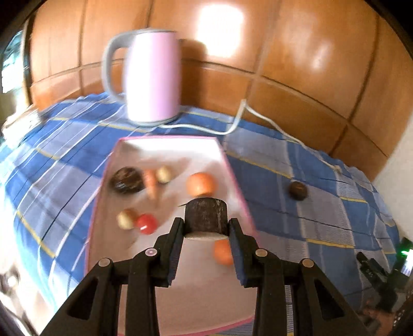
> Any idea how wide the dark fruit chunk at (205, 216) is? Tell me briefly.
My estimate is 3.2 cm.
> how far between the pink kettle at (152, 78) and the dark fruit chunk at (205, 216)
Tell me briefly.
My estimate is 32.4 cm.
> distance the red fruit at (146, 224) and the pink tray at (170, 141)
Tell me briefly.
~17.5 cm
